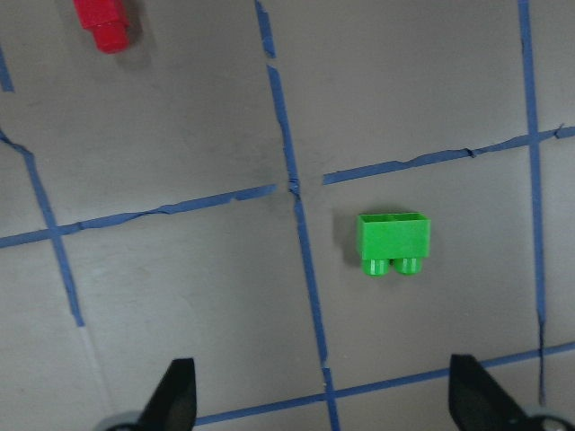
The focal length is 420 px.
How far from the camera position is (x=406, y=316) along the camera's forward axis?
0.445 metres

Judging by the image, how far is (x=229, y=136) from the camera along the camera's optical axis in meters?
0.395

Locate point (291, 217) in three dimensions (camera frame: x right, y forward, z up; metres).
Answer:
(0.002, 0.415, -0.002)

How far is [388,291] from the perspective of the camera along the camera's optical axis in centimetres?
43.7

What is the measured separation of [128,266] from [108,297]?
40 mm

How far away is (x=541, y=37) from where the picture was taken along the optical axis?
1.272 ft

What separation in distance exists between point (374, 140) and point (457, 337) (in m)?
0.233

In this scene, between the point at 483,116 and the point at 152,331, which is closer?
the point at 483,116

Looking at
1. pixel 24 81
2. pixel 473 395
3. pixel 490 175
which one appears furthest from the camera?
pixel 490 175

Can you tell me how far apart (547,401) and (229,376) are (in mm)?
364

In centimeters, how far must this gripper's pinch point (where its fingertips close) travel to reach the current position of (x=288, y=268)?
26.7

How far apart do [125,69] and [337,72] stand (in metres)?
0.193

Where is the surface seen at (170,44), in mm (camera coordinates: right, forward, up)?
(-107, 374, 154)

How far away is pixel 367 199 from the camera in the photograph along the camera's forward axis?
415mm

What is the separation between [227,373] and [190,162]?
0.752ft

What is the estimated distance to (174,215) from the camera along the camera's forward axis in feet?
1.342

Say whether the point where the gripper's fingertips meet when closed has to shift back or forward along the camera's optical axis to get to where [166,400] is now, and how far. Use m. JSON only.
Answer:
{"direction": "back", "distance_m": 0.043}

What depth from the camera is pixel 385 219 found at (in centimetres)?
41.4

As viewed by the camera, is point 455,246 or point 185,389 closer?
point 185,389

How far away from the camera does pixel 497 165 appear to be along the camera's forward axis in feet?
1.353

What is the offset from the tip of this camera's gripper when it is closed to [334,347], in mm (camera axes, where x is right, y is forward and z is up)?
(37, 288, -84)

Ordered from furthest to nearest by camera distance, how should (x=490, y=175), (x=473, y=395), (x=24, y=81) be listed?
(x=490, y=175), (x=24, y=81), (x=473, y=395)

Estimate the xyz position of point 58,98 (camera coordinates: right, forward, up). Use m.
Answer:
(-0.210, 0.380, 0.107)

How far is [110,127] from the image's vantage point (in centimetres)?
38.8

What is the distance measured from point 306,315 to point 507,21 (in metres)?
0.343

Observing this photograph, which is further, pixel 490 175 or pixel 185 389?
pixel 490 175

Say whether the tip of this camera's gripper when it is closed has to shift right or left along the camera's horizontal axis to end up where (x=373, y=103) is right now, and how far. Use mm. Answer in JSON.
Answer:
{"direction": "right", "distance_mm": 67}
